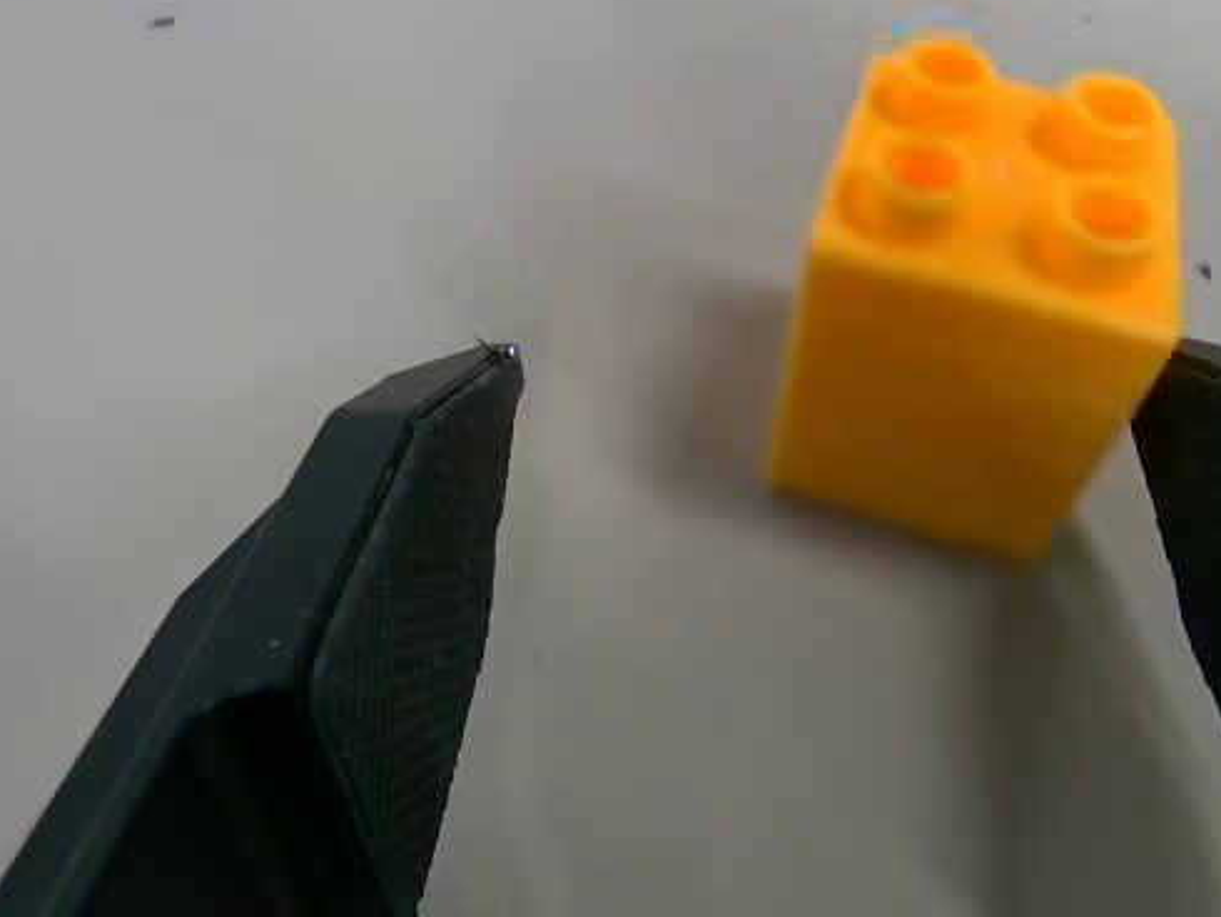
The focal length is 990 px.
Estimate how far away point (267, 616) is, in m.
0.058
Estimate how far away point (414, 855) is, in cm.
6.7
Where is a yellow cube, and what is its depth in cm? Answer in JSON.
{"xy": [990, 317], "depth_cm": 7.9}
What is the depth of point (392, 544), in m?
0.065
